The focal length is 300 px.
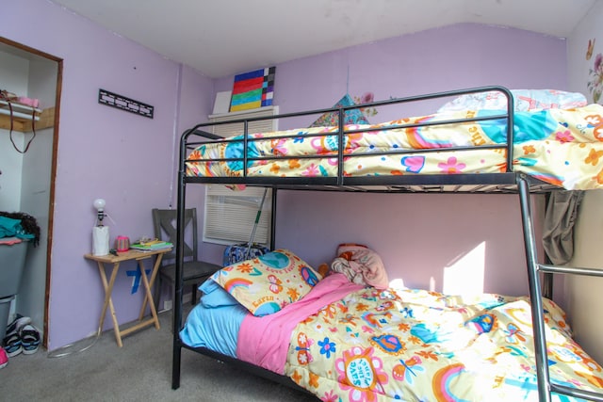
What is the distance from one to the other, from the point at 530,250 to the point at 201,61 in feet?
10.5

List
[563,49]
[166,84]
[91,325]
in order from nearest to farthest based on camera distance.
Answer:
[563,49]
[91,325]
[166,84]

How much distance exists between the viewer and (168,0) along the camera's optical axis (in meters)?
2.08

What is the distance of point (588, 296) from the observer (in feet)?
5.07

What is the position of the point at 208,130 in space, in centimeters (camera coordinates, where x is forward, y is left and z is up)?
(352, 110, 84)

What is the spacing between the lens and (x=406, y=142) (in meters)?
1.23

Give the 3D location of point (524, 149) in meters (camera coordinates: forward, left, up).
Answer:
(1.04, -0.78, 0.18)

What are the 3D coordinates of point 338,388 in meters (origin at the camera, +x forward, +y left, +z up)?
(1.34, -0.17, -0.85)

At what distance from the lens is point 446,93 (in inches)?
46.0

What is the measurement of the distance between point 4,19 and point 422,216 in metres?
3.24

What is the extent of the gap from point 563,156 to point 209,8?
92.0 inches

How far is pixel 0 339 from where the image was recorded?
2.14m

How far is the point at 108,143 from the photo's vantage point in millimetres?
2537

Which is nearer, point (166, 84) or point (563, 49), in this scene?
point (563, 49)

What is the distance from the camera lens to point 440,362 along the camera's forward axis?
4.15ft

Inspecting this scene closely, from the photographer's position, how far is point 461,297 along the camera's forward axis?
2.06 m

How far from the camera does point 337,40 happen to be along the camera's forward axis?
258 centimetres

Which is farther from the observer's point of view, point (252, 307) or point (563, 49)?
point (563, 49)

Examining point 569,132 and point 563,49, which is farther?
point 563,49

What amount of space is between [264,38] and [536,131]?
2.27 meters

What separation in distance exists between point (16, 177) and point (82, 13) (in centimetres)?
146

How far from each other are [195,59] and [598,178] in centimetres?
323

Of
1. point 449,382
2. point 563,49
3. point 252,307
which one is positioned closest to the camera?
point 449,382
